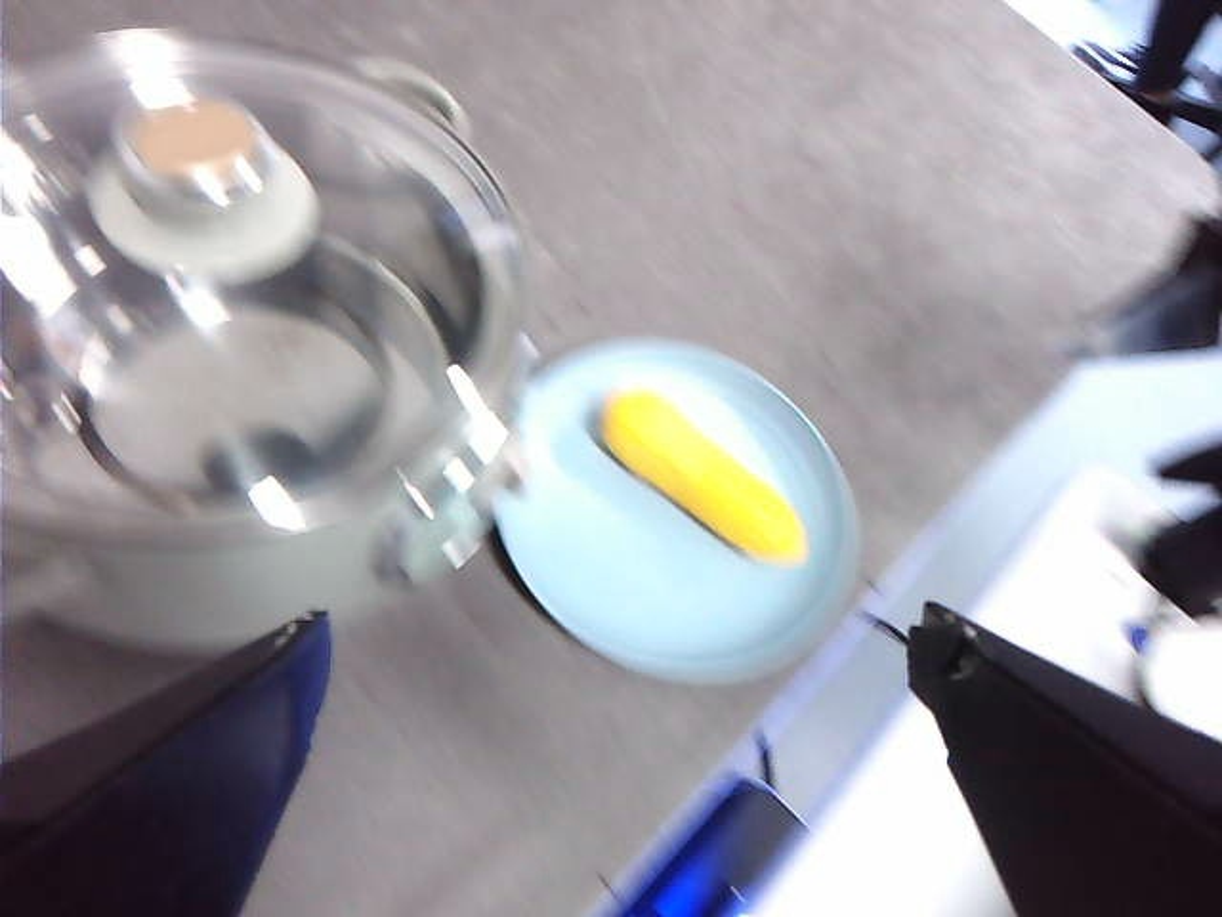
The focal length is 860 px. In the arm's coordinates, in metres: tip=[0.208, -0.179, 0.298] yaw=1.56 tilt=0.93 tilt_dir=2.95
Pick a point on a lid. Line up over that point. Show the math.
Lid: pixel (260, 268)
Going straight down, the gripper lands at: (474, 866)
Gap right in the image ≈ -0.099 m
Gap up in the image ≈ 0.167 m
Image right, in the arm's axes = (cos(yaw), sin(yaw)) = (cos(1.56), sin(1.56)) = (0.011, 1.000)
Image up, in the arm's axes = (-sin(yaw), cos(yaw)) = (-1.000, 0.011)
Move = gap right * image right + gap up * image up = -0.099 * (0.011, 1.000) + 0.167 * (-1.000, 0.011) = (-0.168, -0.097) m
New position = tip + move = (0.208, -0.179) + (-0.168, -0.097) = (0.040, -0.276) m
Length of the move = sqrt((-0.168)^2 + (-0.097)^2) = 0.194 m
Lined up already (within 0.02 m)? 0.194 >= 0.02, so no
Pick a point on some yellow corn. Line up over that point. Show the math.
Yellow corn: pixel (646, 430)
Going straight down, the gripper lands at: (474, 866)
Gap right in the image ≈ 0.071 m
Gap up in the image ≈ 0.207 m
Image right, in the arm's axes = (cos(yaw), sin(yaw)) = (cos(1.56), sin(1.56)) = (0.011, 1.000)
Image up, in the arm's axes = (-sin(yaw), cos(yaw)) = (-1.000, 0.011)
Move = gap right * image right + gap up * image up = 0.071 * (0.011, 1.000) + 0.207 * (-1.000, 0.011) = (-0.206, 0.073) m
New position = tip + move = (0.208, -0.179) + (-0.206, 0.073) = (0.002, -0.106) m
Length of the move = sqrt((-0.206)^2 + 0.073^2) = 0.219 m
Lined up already (within 0.02 m)? 0.219 >= 0.02, so no
